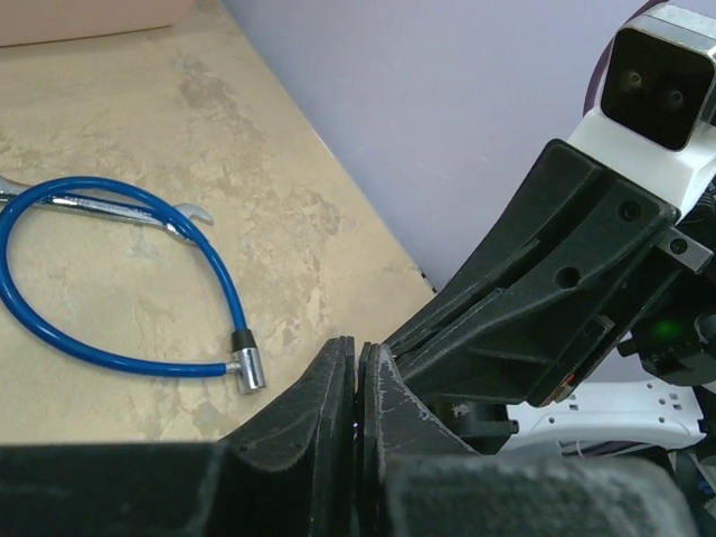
- Could you estimate how far the spot at (405, 109) is from the camera? In millimeters, please. Use a full sentence.
- Judging by eye, the spot at (405, 109) is 704 mm from the camera.
- Is the spot at (699, 265) or is the spot at (71, 47) the farther one from the camera? Use a full sentence.
- Comparing how far the spot at (699, 265) and the spot at (71, 47) are from the camera, the farther is the spot at (71, 47).
- Estimate how far from the lens the spot at (179, 415) is. In millimeters, please. Use a full sentence.
- The depth of the spot at (179, 415) is 419 mm.
- Work out how much farther the spot at (411, 239) lies from the camera than the spot at (165, 72) does. In millimeters, please. Use a full sentence.
- With the spot at (165, 72) set to zero depth, the spot at (411, 239) sits at 188 mm.
- More than 300 mm between the camera and the spot at (19, 374)?
- yes
